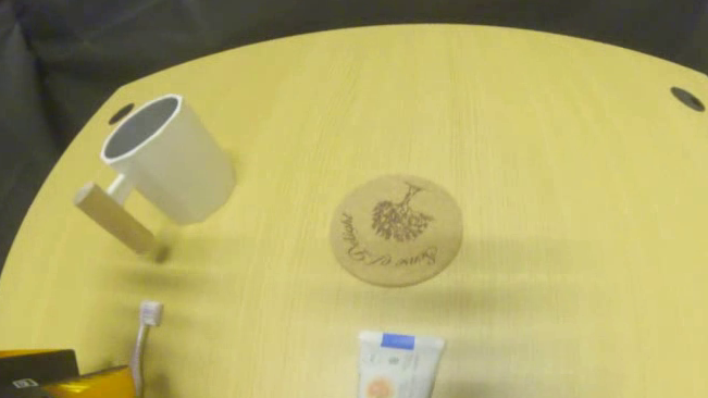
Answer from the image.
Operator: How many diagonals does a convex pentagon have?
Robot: A convex pentagon has five diagonals.
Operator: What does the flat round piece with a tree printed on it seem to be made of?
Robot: Cork
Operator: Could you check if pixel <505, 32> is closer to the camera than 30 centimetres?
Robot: No.
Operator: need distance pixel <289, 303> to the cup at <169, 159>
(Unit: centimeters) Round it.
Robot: 15
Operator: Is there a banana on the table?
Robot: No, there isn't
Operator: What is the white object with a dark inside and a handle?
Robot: A mug
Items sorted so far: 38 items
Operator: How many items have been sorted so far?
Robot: 38 items
